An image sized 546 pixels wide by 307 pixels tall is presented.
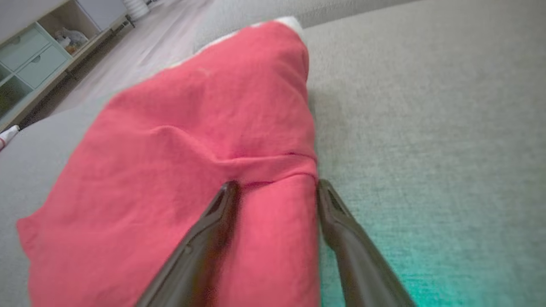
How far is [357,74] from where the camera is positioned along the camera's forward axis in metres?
0.145

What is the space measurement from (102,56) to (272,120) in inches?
112.62

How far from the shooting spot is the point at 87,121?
25.0 centimetres

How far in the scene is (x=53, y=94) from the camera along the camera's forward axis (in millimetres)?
1840

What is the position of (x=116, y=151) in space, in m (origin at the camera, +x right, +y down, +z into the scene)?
(-0.079, -0.010, 0.105)

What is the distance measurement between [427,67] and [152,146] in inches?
6.69

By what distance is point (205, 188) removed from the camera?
0.325 feet

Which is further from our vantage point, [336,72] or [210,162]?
[336,72]

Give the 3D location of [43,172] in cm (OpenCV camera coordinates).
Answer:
(-24.0, 0.2, 20.9)

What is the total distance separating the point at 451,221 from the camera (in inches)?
3.18

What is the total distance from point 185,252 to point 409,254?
0.082 m

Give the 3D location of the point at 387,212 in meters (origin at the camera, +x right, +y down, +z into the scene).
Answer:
(0.049, 0.018, 0.089)

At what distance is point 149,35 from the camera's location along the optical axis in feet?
6.250

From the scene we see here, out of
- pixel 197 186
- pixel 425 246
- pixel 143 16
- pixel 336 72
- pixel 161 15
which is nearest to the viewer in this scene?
pixel 425 246

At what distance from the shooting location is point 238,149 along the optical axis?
97 mm

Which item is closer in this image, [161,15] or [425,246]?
[425,246]

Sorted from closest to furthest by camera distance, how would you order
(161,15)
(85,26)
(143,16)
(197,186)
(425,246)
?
(425,246) < (197,186) < (85,26) < (161,15) < (143,16)

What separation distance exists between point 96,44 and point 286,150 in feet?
10.508

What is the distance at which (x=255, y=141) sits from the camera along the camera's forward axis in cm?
9.4

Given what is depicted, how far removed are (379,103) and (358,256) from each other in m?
0.096

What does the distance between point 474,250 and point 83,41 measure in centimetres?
294.9

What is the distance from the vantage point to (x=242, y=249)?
0.082 m
